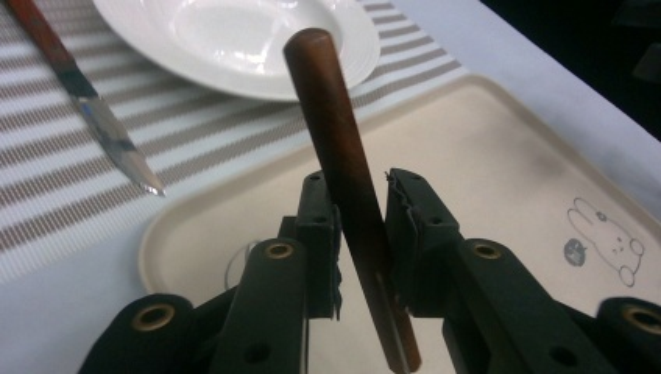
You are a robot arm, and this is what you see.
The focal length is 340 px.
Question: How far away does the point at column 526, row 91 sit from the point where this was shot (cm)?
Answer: 41.3cm

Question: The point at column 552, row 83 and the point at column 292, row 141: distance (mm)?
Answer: 406mm

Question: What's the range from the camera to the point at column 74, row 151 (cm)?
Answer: 18.3cm

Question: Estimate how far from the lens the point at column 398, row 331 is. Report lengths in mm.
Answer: 98mm

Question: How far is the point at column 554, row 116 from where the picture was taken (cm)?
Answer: 40.0cm

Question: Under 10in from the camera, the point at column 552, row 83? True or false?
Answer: false

